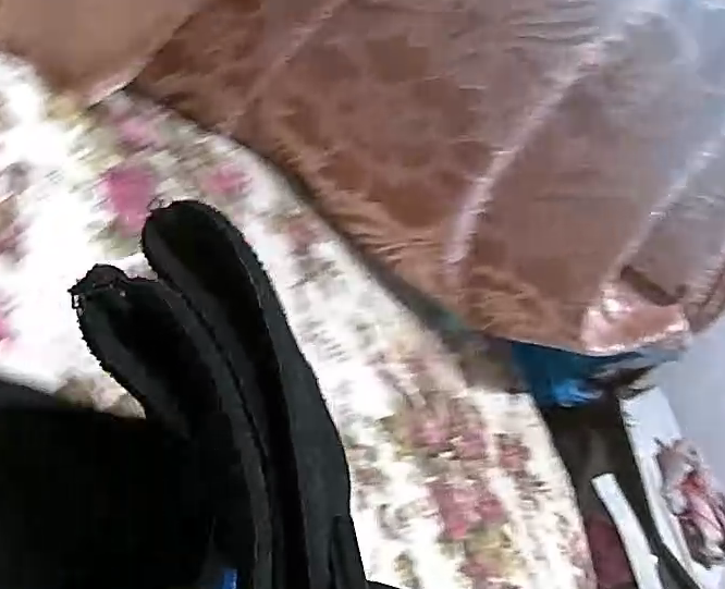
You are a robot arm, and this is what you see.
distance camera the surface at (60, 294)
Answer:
about 325 millimetres
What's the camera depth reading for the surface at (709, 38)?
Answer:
about 486 millimetres
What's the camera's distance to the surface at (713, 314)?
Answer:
about 1094 millimetres
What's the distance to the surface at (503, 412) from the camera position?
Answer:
about 820 millimetres
